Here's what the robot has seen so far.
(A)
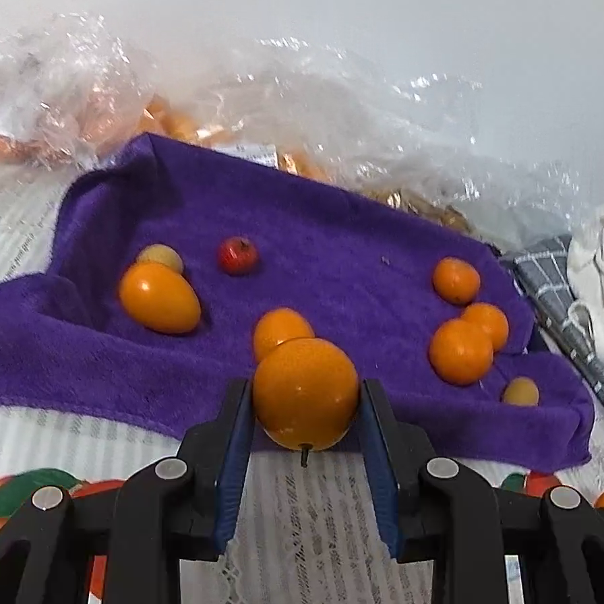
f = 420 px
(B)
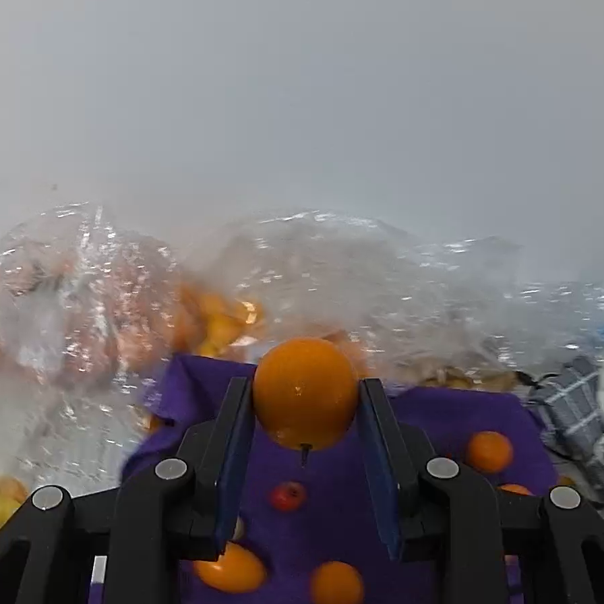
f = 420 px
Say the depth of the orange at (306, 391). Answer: 10.7 cm
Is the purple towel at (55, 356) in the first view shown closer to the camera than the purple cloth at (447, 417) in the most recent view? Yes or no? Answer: yes
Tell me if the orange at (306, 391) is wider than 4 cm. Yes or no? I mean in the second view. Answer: no
